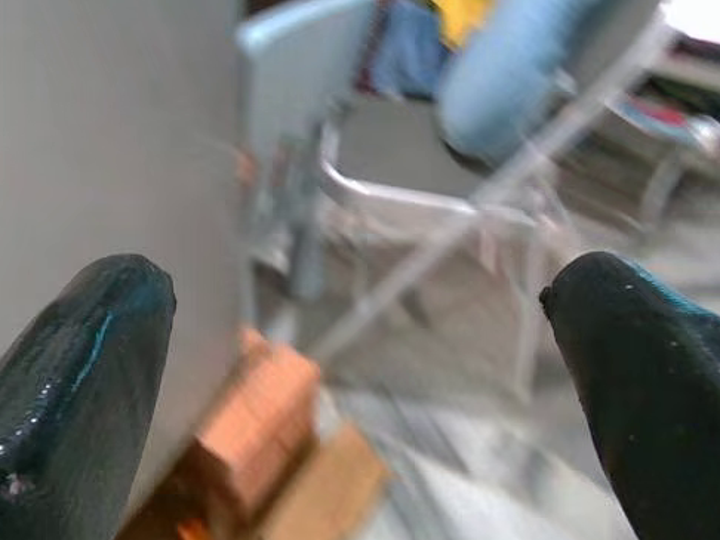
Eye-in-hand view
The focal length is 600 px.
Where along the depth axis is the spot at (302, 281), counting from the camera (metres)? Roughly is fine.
Approx. 1.22 metres.

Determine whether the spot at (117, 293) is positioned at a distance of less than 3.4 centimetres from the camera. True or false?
False.

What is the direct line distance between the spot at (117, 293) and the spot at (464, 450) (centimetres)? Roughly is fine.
Approx. 102 centimetres.

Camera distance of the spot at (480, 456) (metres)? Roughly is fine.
Approx. 1.02 metres.

